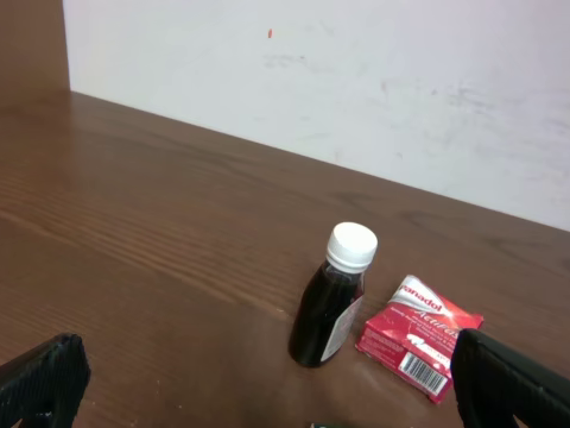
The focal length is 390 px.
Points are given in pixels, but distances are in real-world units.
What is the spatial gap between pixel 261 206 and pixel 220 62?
25.7 cm

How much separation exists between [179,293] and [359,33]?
0.413m

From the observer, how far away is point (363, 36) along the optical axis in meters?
0.525

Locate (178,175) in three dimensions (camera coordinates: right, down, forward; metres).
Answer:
(-0.140, -0.050, 0.497)

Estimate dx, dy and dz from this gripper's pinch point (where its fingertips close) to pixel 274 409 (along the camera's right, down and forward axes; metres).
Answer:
(0.000, 0.098, 0.164)

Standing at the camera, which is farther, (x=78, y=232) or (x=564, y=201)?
(x=564, y=201)

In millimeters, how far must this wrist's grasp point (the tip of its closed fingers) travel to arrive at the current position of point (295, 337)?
204

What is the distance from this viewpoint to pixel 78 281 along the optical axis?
0.315m

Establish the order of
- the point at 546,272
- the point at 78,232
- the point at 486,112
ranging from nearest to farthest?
the point at 78,232
the point at 546,272
the point at 486,112

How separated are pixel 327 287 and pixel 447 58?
402 millimetres

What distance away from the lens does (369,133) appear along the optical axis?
58.3 centimetres

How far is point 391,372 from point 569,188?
430 millimetres

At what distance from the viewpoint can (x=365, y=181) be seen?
59.3 cm

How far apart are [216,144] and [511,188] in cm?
44.0

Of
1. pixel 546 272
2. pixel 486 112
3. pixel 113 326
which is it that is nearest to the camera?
pixel 113 326

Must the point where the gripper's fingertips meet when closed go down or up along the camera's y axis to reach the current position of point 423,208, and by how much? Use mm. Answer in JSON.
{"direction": "up", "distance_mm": 41}

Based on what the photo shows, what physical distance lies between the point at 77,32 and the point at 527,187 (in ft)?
2.424

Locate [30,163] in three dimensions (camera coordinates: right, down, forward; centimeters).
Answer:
(-31.3, -6.2, 45.1)

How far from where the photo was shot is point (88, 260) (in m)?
0.337

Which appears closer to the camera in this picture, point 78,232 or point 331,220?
point 78,232

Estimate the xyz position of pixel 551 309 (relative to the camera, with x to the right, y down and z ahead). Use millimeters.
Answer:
(278, 100, 418)

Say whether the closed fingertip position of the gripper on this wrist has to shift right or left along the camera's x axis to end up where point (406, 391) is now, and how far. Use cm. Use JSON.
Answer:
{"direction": "right", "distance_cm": 9.8}

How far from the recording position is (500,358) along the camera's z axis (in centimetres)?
8.0

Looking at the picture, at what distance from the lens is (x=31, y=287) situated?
0.299 metres

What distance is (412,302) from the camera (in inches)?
12.72

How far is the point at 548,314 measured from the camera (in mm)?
411

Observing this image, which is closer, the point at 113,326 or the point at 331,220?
the point at 113,326
